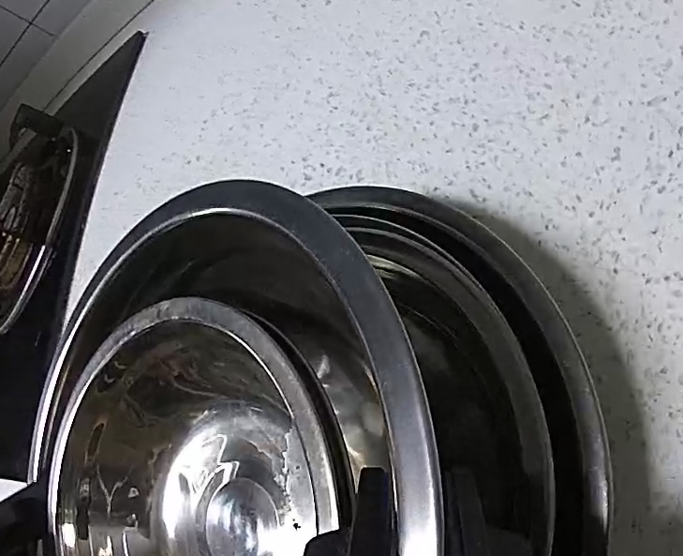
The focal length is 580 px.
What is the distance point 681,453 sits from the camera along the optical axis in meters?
0.11

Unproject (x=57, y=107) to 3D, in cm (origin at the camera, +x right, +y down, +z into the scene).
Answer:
(-34.5, -21.2, 62.1)

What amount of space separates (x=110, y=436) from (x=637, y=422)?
16.0cm

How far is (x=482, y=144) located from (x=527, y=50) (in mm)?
40

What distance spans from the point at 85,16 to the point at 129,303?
1.642ft

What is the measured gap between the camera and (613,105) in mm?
152

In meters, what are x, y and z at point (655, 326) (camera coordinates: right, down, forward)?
(0.075, 0.010, 0.124)

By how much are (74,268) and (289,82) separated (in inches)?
7.92

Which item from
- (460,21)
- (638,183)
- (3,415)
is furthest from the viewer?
(3,415)

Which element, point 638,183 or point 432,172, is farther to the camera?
point 432,172

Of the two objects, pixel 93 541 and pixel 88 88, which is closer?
pixel 93 541

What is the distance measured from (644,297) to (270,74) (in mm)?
211

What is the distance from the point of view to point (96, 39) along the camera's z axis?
563 millimetres

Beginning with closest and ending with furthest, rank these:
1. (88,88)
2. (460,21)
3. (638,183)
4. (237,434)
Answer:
(638,183)
(237,434)
(460,21)
(88,88)

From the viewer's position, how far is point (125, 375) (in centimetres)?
17.3

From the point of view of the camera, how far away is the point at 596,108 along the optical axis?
6.09 inches

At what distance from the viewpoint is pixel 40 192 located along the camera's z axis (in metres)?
0.46

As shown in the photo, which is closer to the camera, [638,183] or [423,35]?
[638,183]

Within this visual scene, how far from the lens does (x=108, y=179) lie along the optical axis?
37.4cm

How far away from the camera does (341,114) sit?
22.7cm

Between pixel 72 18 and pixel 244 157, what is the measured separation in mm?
451

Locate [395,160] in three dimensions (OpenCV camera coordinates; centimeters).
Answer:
(1.8, -4.1, 20.0)

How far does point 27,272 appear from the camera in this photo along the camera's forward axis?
0.42 m
